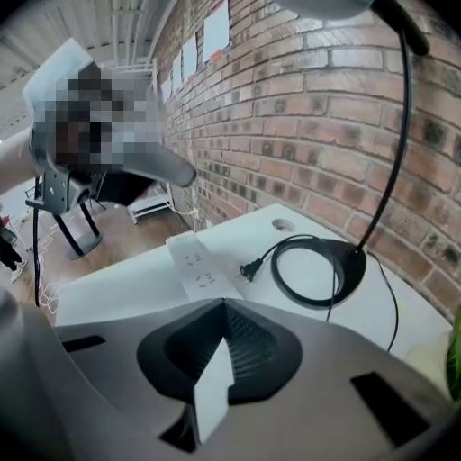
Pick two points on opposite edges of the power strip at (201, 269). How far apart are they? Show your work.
Actual size ≈ 5.9 cm
Opposite edges: (182, 284), (216, 260)
Size in the image = sqrt((216 - 182)^2 + (284 - 260)^2) = 42 px
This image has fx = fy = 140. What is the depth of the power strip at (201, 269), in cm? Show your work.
Distance = focal length * actual size / size in the image = 140 * 5.9 / 42 = 19.7 cm
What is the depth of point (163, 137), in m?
1.306
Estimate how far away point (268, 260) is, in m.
0.232
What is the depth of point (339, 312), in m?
0.144
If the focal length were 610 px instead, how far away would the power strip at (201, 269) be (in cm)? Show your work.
Distance = focal length * actual size / size in the image = 610 * 5.9 / 42 = 85.7 cm
